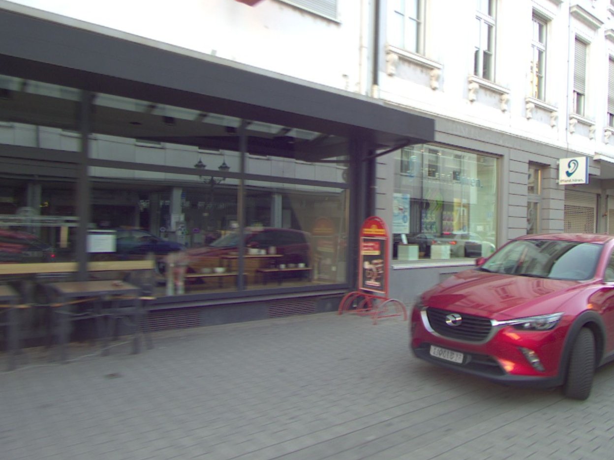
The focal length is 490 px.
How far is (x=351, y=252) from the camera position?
8.83m

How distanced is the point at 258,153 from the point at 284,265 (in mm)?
3558

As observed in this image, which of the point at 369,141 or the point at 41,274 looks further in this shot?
the point at 369,141

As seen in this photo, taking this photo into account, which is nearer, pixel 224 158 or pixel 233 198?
pixel 233 198

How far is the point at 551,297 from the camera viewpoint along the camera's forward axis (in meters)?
4.45

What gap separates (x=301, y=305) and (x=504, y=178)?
6571mm

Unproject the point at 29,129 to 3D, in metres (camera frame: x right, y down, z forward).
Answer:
(-5.42, -1.89, 9.76)

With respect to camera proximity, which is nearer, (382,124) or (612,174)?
(382,124)

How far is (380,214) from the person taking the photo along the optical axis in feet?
30.3

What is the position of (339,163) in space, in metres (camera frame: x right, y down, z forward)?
(0.62, -1.19, 9.11)

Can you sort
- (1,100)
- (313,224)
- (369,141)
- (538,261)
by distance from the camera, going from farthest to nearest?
(313,224) > (369,141) > (1,100) > (538,261)

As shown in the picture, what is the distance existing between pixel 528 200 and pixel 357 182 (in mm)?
6076

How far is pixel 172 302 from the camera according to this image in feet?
22.6

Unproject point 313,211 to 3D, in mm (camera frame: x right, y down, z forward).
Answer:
(140, -364, 9701)

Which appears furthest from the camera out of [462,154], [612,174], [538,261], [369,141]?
[612,174]

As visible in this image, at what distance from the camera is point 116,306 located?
6.09m

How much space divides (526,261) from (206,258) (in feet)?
20.7

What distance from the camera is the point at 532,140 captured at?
12596mm

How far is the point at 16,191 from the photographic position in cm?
1416

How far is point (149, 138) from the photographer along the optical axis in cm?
1003

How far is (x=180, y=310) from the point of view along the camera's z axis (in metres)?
7.09

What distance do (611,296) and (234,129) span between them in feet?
22.0

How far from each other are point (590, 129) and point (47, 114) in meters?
14.6
